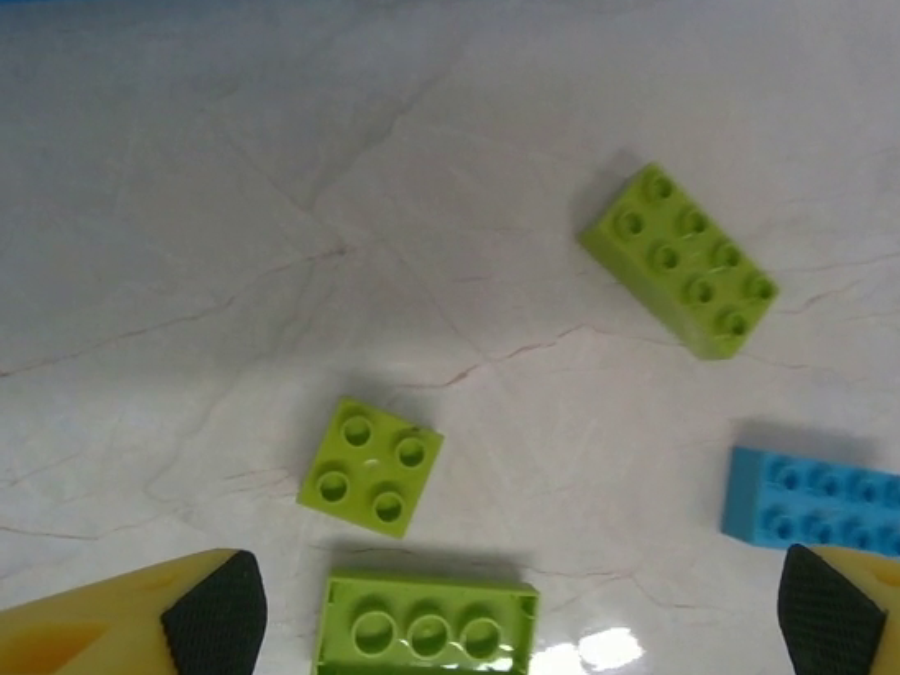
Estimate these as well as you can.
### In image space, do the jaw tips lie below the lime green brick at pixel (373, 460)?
yep

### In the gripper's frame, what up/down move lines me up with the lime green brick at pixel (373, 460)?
4 cm down

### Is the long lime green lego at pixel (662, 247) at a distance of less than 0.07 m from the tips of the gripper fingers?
nope

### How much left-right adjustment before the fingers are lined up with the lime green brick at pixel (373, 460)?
4 cm to the left

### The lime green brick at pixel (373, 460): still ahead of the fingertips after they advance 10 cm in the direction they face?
nope

